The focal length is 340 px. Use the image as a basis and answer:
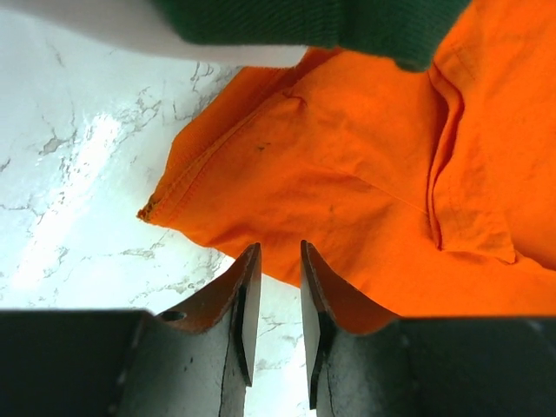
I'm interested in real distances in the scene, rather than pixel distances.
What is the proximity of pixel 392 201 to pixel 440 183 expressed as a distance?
3.6cm

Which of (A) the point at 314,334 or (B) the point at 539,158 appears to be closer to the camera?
(A) the point at 314,334

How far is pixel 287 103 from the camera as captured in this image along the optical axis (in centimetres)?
16.7

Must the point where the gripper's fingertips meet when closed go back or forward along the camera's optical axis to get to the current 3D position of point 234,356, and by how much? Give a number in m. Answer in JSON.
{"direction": "back", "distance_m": 0.064}

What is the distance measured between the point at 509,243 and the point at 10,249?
29.6cm

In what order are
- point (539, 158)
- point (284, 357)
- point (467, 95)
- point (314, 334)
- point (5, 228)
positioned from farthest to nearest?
point (539, 158), point (284, 357), point (467, 95), point (5, 228), point (314, 334)

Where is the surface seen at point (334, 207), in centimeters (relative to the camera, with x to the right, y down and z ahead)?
(3.1, -0.1, 20.3)

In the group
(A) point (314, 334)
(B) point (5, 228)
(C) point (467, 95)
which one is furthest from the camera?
(C) point (467, 95)

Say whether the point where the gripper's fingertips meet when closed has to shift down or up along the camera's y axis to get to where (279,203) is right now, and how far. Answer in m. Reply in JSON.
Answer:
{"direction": "up", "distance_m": 0.022}

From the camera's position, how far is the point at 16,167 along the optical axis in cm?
15.7

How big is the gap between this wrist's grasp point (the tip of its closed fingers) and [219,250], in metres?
0.051

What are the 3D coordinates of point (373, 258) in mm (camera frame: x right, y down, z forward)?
(58, 31, 217)

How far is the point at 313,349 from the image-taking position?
4.41 inches

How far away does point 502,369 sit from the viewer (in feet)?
0.100

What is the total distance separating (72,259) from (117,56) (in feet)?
0.339

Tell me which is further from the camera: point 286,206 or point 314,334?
point 286,206

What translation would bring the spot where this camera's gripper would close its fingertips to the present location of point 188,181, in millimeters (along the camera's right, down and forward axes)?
(-43, -32, 11)

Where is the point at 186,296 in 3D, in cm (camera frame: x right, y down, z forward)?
(-5.5, 5.0, 19.6)

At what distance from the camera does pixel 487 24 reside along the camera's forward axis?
216 millimetres

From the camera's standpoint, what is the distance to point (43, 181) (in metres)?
0.161

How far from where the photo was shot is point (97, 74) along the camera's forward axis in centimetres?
15.9

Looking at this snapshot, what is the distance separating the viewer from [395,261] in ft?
0.740

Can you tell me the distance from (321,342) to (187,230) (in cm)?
10.7

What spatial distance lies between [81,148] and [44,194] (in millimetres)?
28

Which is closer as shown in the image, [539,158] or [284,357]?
[284,357]

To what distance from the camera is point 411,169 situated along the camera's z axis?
0.702ft

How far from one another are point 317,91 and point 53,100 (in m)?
0.126
